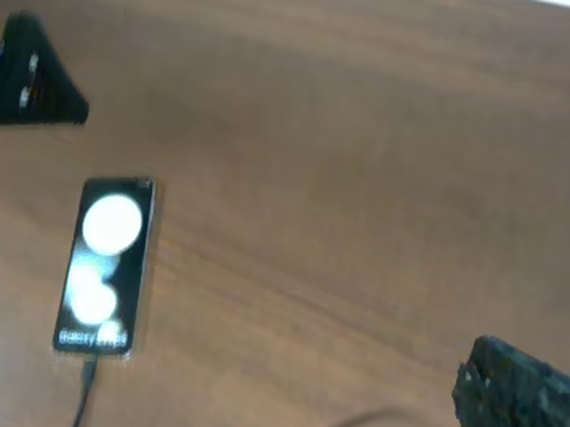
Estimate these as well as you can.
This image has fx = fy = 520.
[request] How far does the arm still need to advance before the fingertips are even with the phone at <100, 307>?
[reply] ~289 millimeters
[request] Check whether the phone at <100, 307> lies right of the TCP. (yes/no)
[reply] No
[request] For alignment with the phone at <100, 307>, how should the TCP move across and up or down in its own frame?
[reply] Left: 108 millimeters and down: 229 millimeters
